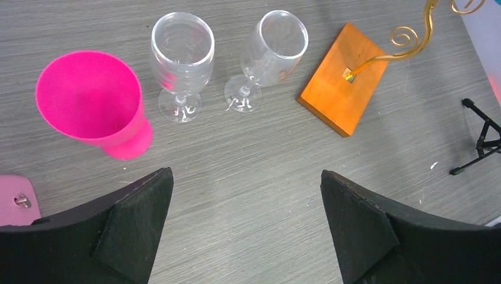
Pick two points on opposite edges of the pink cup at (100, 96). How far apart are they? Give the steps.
True span ≈ 9.3 cm
Edges: (80, 141), (118, 58)
Span in pixels = sqrt((118 - 80)^2 + (141 - 58)^2) = 91 px
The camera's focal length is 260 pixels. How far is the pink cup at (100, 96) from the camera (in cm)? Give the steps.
Depth = focal length * true span / span in pixels = 260 * 9.3 / 91 = 26.6 cm
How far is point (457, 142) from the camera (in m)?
0.566
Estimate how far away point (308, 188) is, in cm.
44.2
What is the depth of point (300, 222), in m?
0.426
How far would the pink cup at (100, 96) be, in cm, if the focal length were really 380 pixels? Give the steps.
Depth = focal length * true span / span in pixels = 380 * 9.3 / 91 = 38.8 cm
